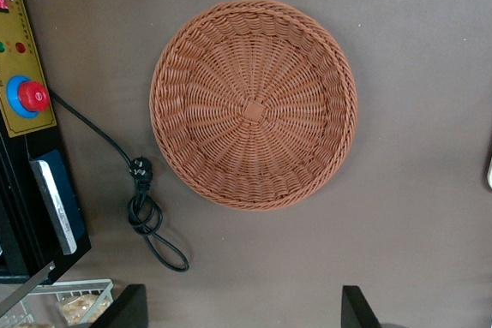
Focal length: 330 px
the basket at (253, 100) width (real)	29.0 centimeters
